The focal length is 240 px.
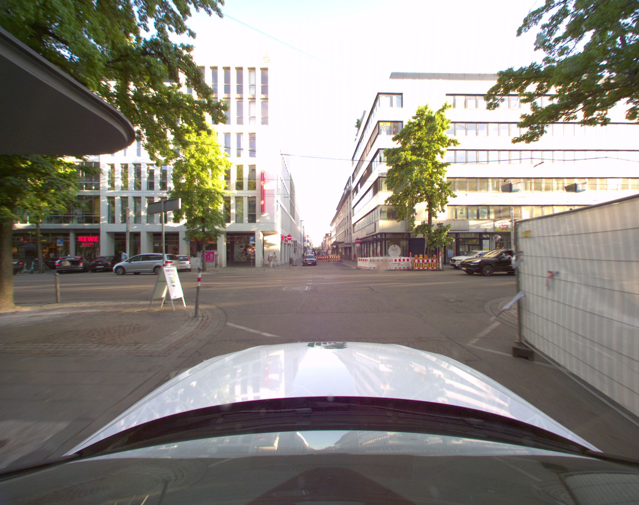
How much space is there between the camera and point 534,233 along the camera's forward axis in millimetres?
3245

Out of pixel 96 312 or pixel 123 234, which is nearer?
pixel 96 312

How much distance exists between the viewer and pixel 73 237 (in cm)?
2538

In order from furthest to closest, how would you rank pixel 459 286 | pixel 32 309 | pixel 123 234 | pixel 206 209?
pixel 123 234, pixel 206 209, pixel 459 286, pixel 32 309

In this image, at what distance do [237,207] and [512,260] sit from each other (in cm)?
2581

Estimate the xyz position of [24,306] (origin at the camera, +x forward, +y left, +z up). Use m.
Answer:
(7.52, 9.42, -1.72)

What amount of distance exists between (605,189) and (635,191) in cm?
235

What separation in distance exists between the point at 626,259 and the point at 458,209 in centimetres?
2866

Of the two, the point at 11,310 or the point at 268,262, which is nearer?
the point at 11,310

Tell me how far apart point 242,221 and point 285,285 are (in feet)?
54.7

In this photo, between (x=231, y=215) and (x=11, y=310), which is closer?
(x=11, y=310)

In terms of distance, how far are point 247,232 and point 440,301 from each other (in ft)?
71.7

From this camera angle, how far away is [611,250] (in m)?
2.11

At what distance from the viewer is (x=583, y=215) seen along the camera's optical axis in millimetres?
2373

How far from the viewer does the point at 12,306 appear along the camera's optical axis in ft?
22.3

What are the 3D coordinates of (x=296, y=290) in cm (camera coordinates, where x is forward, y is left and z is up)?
(1009, 115, -162)

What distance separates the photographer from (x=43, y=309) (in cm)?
679

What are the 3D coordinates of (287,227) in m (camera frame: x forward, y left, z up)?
(36.77, 5.64, 3.56)

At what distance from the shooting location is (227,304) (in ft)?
24.7

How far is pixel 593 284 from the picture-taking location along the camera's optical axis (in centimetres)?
235

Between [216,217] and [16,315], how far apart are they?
626 inches

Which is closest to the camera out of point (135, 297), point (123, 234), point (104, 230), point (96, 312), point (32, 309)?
point (96, 312)

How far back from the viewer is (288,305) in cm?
726
